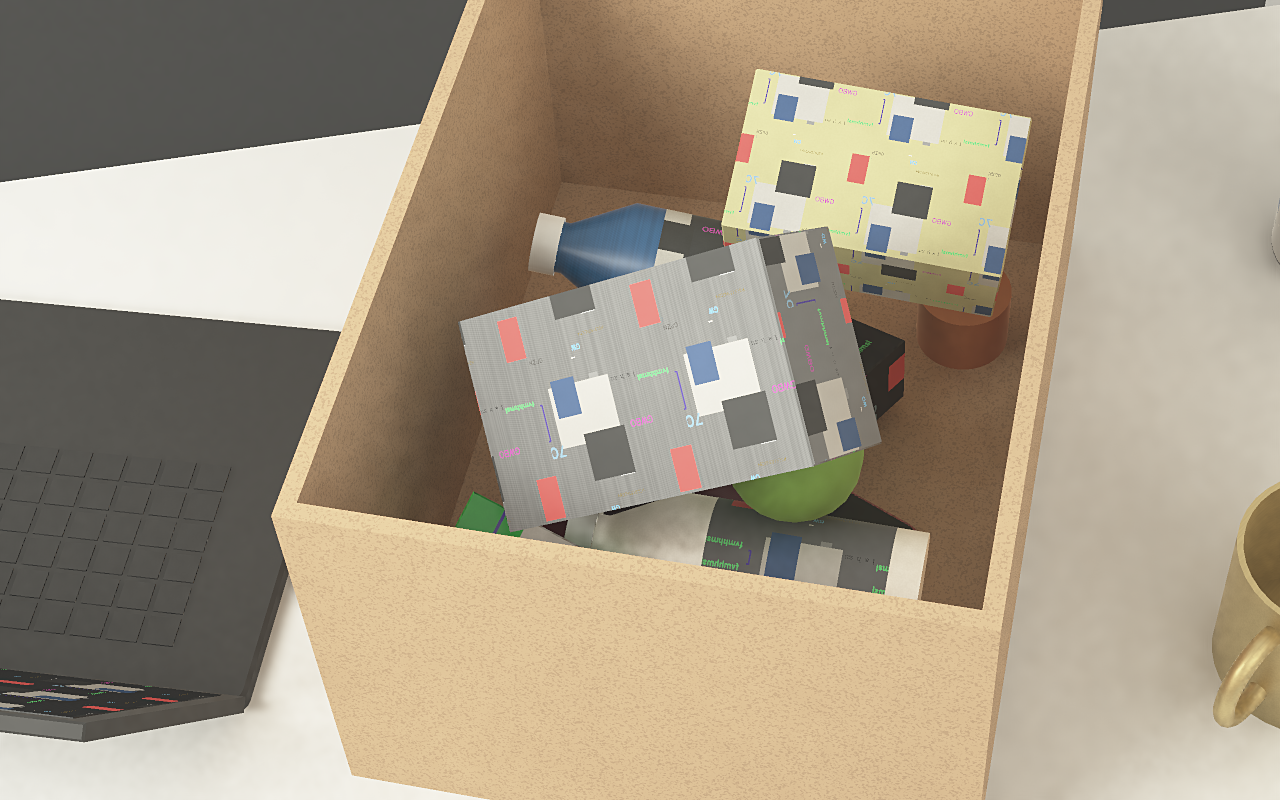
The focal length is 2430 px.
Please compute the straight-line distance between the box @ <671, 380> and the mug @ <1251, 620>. Around 30.4 cm, point to point.
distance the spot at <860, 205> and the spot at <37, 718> Just about 44.0 cm.
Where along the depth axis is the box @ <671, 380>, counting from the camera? It's roughly 102.5 cm from the lens.
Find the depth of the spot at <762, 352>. 100.0 cm, roughly.
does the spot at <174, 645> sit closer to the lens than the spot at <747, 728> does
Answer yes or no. no
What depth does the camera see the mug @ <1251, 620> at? Somewhere near 111.7 cm.
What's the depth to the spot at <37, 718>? Its depth is about 97.9 cm.
